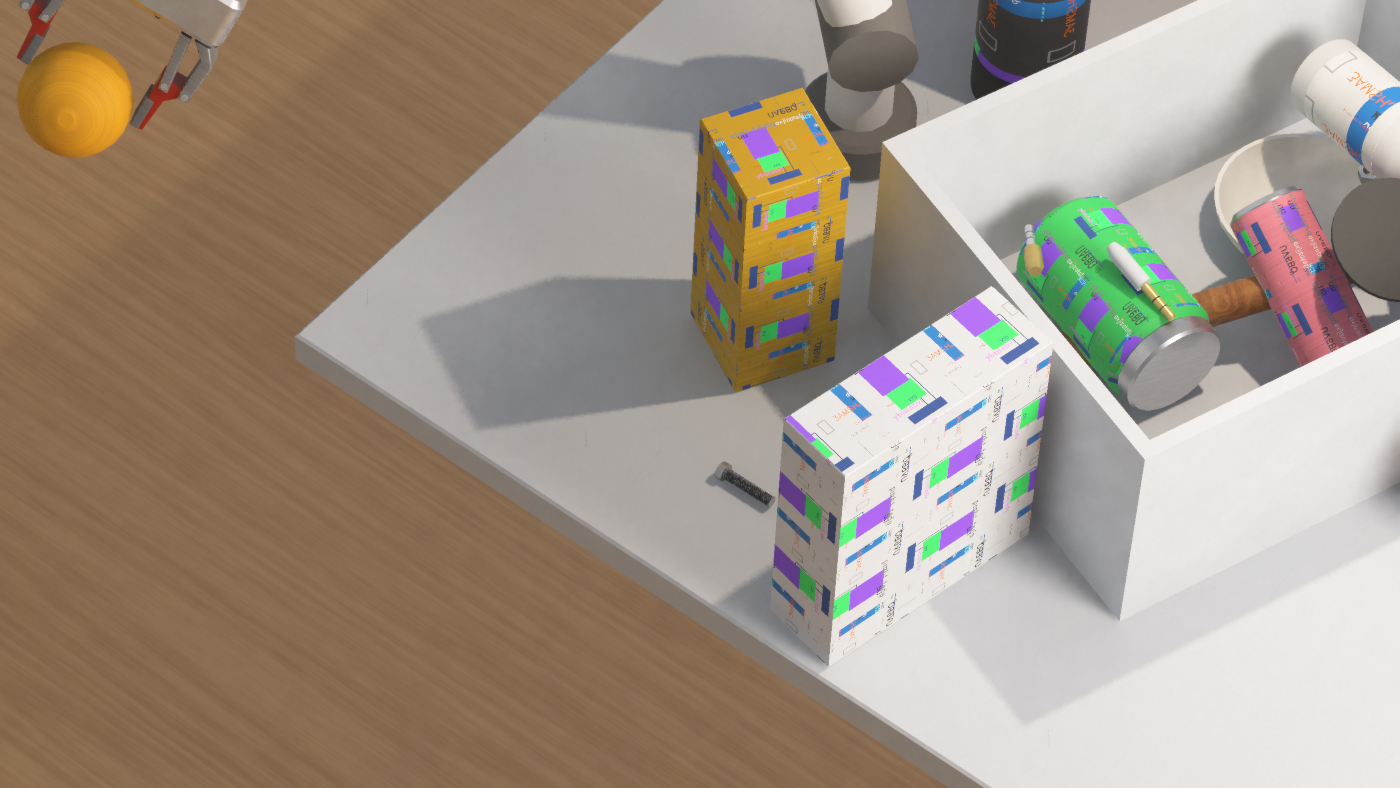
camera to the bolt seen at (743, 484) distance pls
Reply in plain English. The bolt seen at (743, 484) is at a depth of 357 cm.
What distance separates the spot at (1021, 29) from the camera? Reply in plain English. The spot at (1021, 29) has a depth from the camera of 371 cm.
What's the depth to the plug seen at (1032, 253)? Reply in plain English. The distance between the lens and the plug seen at (1032, 253) is 360 cm.
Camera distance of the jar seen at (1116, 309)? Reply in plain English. The camera sees the jar seen at (1116, 309) at a depth of 359 cm.
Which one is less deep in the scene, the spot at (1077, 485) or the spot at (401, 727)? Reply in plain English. Of the spot at (1077, 485) and the spot at (401, 727), the shallower in depth is the spot at (1077, 485).
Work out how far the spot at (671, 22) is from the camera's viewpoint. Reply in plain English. The distance from the camera to the spot at (671, 22) is 383 cm.
